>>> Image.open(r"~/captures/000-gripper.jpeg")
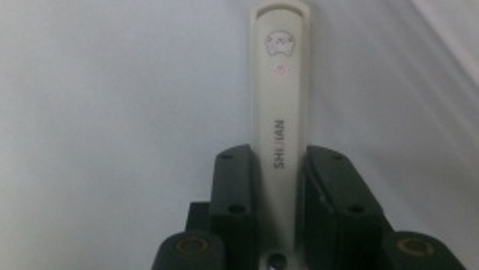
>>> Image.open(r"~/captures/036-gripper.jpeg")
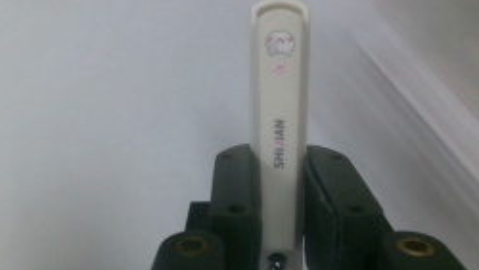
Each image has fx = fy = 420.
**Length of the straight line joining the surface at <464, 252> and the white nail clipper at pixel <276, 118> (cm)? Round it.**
11

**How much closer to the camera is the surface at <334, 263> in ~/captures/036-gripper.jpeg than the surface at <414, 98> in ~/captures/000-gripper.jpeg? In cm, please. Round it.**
3

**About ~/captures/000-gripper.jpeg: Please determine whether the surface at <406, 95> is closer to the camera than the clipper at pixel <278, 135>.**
No.

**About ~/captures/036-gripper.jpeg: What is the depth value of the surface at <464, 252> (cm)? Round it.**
15

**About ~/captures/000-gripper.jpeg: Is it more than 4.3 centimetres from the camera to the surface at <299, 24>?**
Yes.

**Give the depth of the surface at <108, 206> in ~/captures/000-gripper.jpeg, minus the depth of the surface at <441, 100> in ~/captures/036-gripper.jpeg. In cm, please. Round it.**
-5

